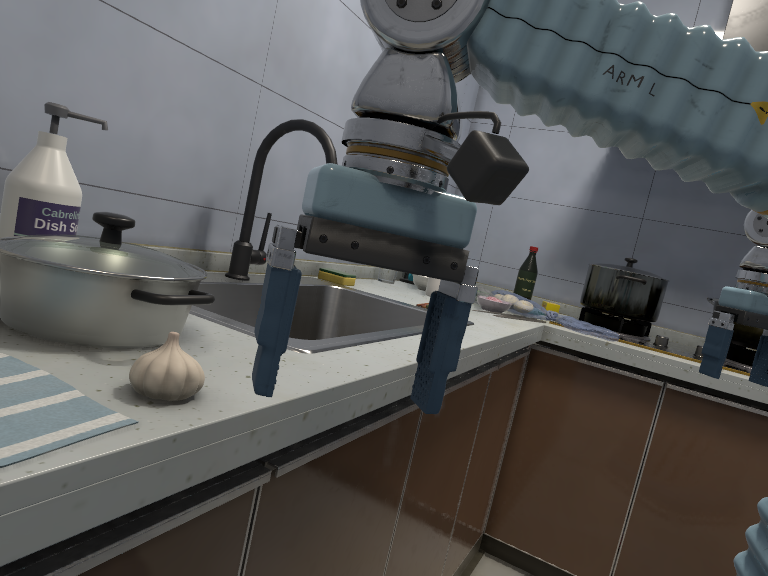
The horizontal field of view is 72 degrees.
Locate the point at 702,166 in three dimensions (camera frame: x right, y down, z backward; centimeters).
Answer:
(16.2, -6.2, -27.0)

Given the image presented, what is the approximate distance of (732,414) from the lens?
1438mm

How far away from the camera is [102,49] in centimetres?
89.2

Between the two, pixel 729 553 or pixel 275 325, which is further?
pixel 729 553

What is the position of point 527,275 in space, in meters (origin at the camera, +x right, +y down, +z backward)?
(0.549, -0.048, -2.034)

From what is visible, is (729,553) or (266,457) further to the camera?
(729,553)

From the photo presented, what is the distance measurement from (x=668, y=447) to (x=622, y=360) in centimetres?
27.2

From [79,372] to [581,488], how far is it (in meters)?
1.542

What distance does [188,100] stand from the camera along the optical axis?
106.4 cm

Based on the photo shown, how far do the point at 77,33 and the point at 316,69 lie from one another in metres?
0.639

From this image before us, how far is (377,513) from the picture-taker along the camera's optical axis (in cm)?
85.5

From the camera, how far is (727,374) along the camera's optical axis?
141.6 cm

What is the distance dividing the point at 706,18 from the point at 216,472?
236.1 cm

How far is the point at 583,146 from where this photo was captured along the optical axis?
218.1 cm

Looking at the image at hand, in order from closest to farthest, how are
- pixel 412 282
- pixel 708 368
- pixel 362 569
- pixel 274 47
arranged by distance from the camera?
pixel 708 368 → pixel 362 569 → pixel 274 47 → pixel 412 282

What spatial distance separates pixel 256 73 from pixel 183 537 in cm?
103.1

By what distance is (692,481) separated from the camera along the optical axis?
1.480m

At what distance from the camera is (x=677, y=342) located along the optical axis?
201.0 cm

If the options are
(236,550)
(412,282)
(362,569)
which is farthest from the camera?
(412,282)

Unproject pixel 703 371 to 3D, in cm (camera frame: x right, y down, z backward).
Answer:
(47.3, 12.4, -78.7)

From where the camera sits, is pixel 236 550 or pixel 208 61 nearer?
pixel 236 550

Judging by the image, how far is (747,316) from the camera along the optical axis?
0.756m

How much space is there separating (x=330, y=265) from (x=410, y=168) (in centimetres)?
136.5
